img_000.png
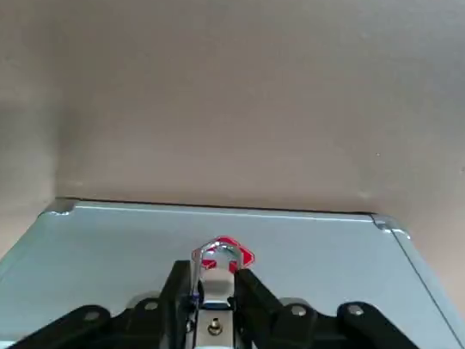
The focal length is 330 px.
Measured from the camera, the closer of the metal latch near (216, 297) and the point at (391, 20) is the metal latch near (216, 297).
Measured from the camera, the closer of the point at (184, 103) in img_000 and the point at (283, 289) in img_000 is the point at (283, 289) in img_000.
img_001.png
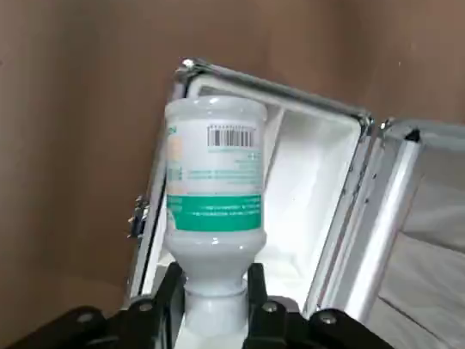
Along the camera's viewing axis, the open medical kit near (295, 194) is 30.8 cm out.
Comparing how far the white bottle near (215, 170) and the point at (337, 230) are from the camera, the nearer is the white bottle near (215, 170).
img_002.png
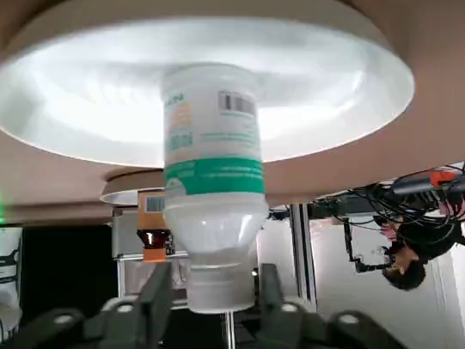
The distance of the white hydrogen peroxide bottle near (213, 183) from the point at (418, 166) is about 41.9 cm.
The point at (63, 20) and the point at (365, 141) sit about 26.2 cm from each other.
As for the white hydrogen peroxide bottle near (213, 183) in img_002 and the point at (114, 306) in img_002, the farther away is the white hydrogen peroxide bottle near (213, 183) in img_002.
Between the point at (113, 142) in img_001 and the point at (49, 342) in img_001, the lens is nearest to the point at (49, 342) in img_001.
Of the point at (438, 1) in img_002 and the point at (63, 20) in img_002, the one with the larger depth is the point at (438, 1) in img_002.
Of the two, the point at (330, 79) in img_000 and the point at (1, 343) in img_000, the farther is the point at (330, 79) in img_000.
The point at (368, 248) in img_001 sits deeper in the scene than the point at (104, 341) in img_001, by 19.3 cm.
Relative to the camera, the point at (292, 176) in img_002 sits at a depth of 47.7 cm.
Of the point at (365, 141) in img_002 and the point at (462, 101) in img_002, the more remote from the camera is the point at (365, 141) in img_002.
